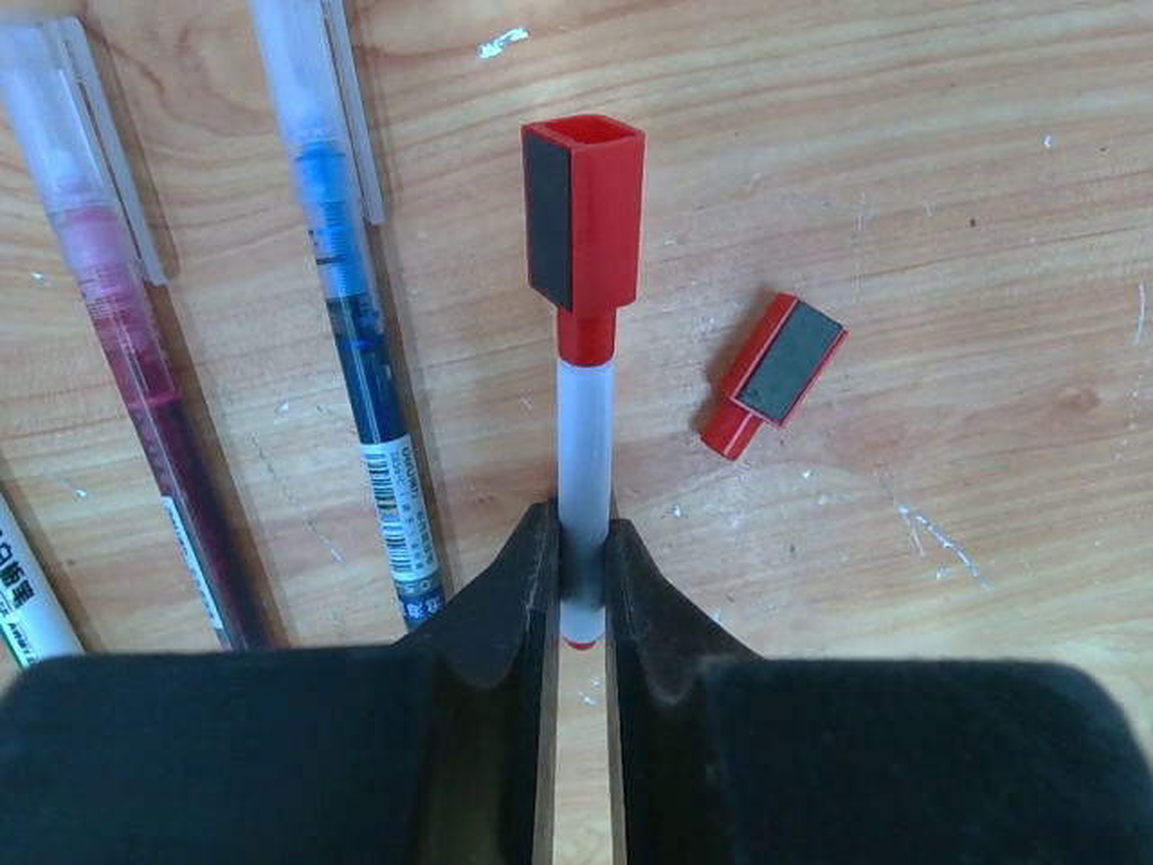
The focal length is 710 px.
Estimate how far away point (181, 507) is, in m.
0.136
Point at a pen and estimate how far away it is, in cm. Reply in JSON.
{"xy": [54, 94], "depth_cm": 11.7}
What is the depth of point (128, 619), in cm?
15.0
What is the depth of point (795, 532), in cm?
15.8
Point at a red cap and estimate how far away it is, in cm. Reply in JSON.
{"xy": [586, 157], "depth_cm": 8.3}
